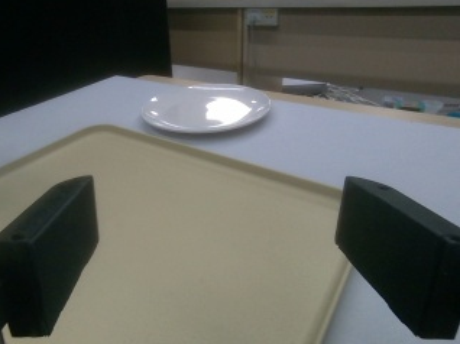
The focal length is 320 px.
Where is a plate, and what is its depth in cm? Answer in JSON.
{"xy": [207, 109], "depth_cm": 52.8}
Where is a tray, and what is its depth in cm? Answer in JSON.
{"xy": [216, 268], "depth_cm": 24.9}
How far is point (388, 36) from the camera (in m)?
1.229
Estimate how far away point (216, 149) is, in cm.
40.7
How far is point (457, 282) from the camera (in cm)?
6.6
